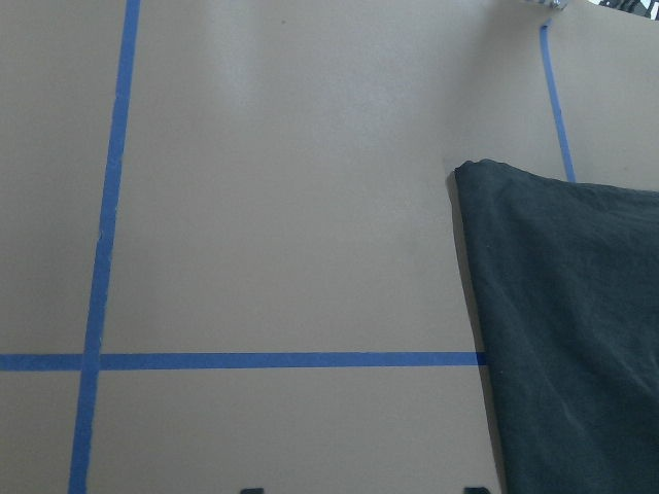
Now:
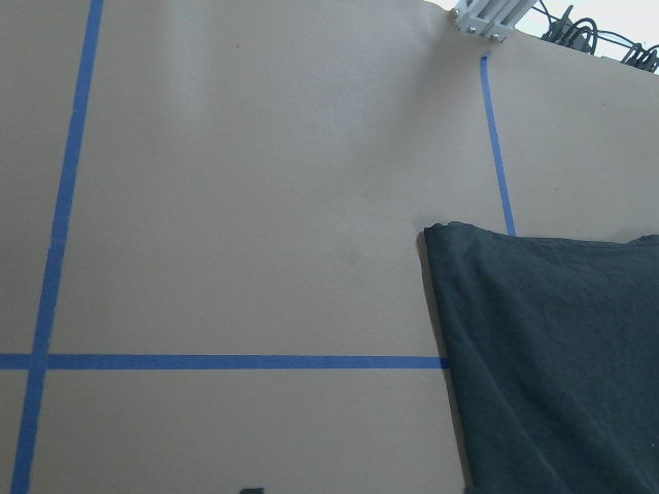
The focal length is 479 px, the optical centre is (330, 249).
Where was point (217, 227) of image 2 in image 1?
[269, 217]
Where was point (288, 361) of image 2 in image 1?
[348, 358]
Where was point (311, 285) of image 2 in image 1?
[369, 276]
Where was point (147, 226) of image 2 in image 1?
[197, 217]
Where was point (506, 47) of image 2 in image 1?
[567, 15]
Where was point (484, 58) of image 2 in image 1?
[544, 27]
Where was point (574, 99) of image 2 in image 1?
[641, 69]
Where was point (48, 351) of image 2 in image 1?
[100, 351]
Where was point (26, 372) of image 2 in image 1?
[78, 372]
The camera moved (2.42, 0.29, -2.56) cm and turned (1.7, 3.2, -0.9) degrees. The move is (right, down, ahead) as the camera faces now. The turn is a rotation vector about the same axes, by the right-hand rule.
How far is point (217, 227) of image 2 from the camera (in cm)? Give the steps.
Match in image 1: (269, 217)
Lens distortion: small
Without the rotation = (269, 217) rotated by (-1.7, -3.2, 0.9) degrees = (242, 230)
Parallax in x = 242 - 217 = 25 px
Pixels from centre = 242 - 330 = -88 px
Depth = (focal length × move right - pixels from centre × move ahead) / parallax = (479 × 2.42 - (-88) × (-2.56)) / 25 = (1159.18 - 225.28) / 25 = 933.9 / 25 = 37.4 cm
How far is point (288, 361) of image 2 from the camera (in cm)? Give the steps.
Match in image 1: (348, 358)
Lens distortion: small
Without the rotation = (348, 358) rotated by (-1.7, -3.2, 0.9) degrees = (319, 373)
Parallax in x = 319 - 288 = 31 px
Pixels from centre = 319 - 330 = -11 px
Depth = (focal length × move right - pixels from centre × move ahead) / parallax = (479 × 2.42 - (-11) × (-2.56)) / 31 = (1159.18 - 28.16) / 31 = 1131.02 / 31 = 36.5 cm
